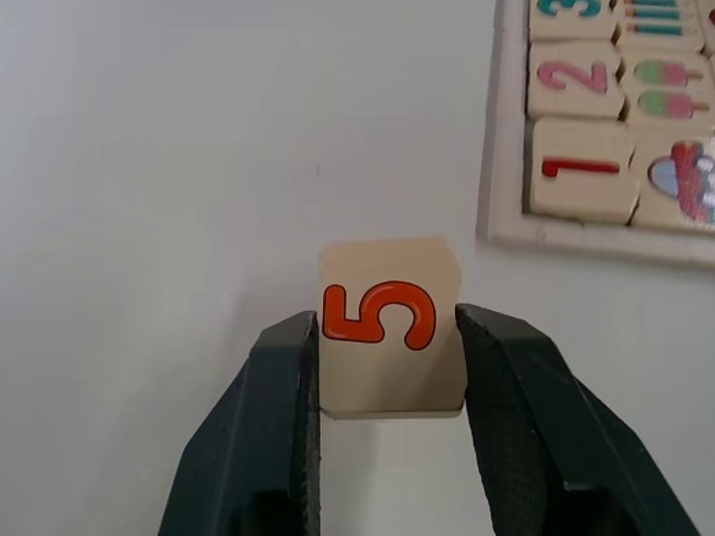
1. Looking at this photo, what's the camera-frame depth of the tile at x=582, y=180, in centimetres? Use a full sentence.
The z-distance from the camera to the tile at x=582, y=180 is 15.2 centimetres.
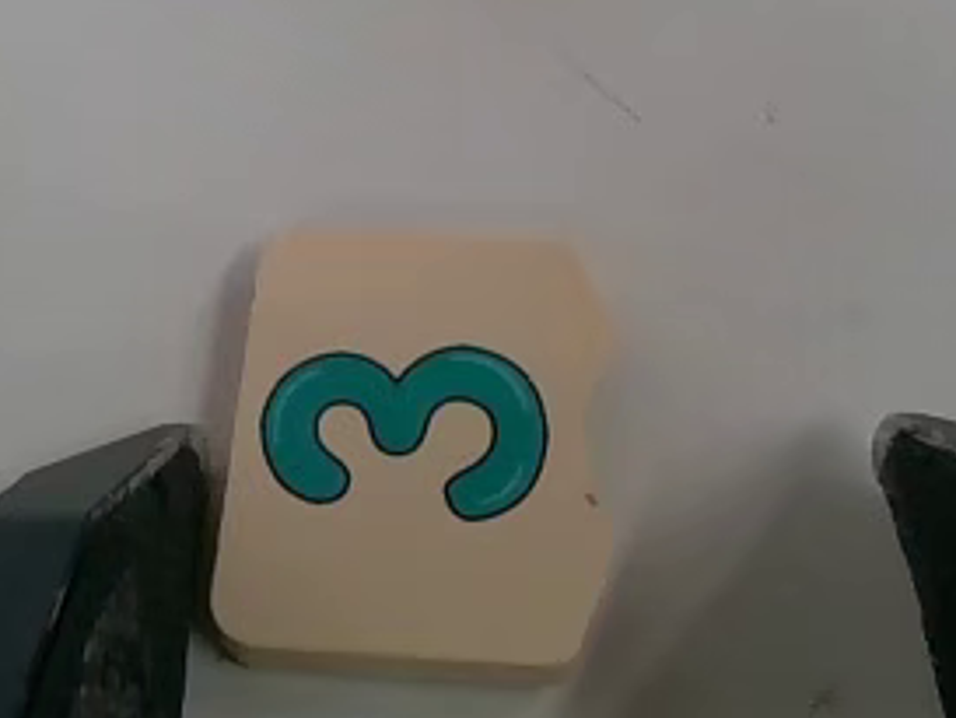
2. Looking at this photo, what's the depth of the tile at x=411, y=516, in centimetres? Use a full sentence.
The z-distance from the camera to the tile at x=411, y=516 is 9.9 centimetres.
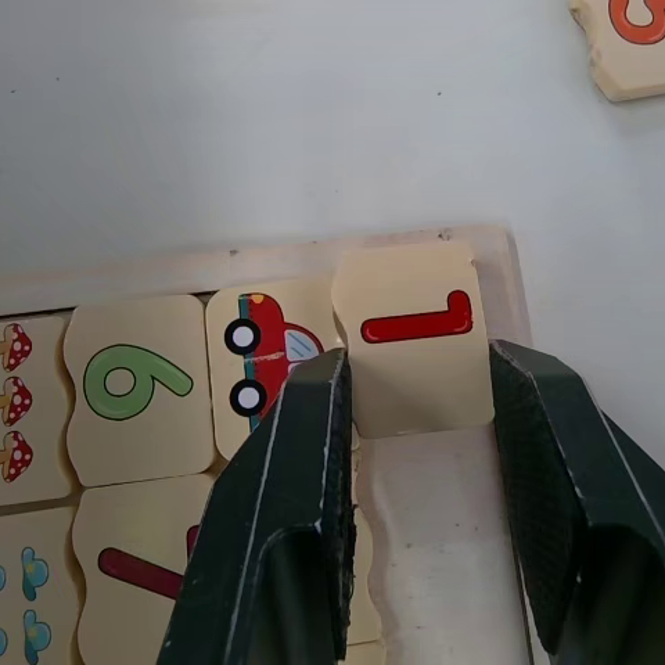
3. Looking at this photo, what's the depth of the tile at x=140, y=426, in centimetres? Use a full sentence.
The z-distance from the camera to the tile at x=140, y=426 is 10.5 centimetres.
